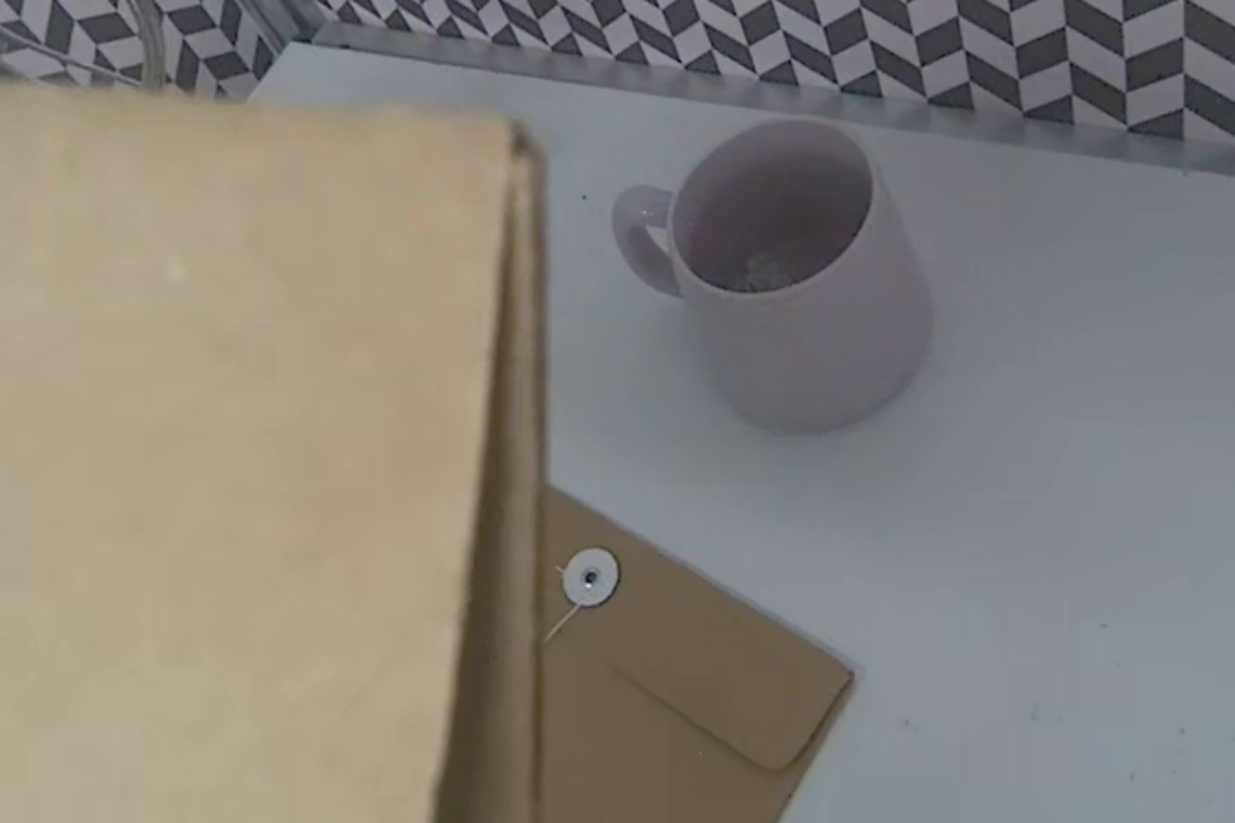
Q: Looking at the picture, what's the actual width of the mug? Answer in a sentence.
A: The real-world width of the mug is close to 9.0 centimeters.
